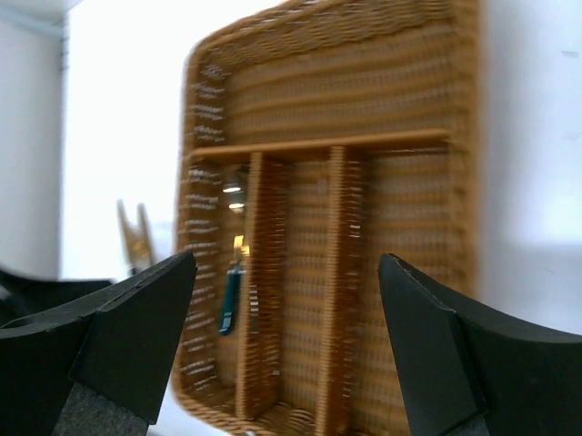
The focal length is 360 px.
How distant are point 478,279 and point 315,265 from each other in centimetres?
14.4

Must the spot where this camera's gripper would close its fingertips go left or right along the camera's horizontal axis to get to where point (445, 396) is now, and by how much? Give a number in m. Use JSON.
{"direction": "right", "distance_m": 0.040}

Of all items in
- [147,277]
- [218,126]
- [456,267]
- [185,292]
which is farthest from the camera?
[218,126]

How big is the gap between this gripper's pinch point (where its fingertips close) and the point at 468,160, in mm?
152

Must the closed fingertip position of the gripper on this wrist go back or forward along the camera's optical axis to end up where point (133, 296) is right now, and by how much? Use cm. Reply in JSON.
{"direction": "back", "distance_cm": 5.4}

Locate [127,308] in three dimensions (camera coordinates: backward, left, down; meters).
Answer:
(-0.093, 0.045, 0.024)

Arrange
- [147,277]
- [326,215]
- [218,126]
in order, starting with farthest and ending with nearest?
[218,126] → [326,215] → [147,277]

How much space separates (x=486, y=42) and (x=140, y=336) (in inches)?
12.58

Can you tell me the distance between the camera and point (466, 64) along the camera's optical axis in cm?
23.5

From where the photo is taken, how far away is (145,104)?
0.52 meters

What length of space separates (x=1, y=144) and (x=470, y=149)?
0.77 metres

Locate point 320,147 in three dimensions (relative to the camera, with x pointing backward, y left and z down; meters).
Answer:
(-0.296, -0.018, -0.056)

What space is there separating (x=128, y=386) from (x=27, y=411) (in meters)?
0.03

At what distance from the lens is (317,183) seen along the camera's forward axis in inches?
13.85

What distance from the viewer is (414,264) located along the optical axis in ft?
0.98

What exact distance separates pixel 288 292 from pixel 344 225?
0.359 ft

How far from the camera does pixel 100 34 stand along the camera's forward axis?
600 millimetres

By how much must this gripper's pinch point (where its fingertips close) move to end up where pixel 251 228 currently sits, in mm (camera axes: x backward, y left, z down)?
(-181, 38, -7)

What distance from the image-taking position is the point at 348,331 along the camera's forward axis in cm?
31.1

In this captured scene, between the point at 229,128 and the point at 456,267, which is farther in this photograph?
the point at 229,128

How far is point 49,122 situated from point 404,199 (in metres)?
0.73

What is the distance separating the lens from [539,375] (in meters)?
0.05

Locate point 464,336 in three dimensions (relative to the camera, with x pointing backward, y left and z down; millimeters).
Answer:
(-73, -34, 25)

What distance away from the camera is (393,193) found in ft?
1.02

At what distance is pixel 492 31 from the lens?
0.28 metres

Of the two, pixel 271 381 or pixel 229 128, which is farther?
pixel 229 128

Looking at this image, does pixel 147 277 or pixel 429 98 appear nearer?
pixel 147 277
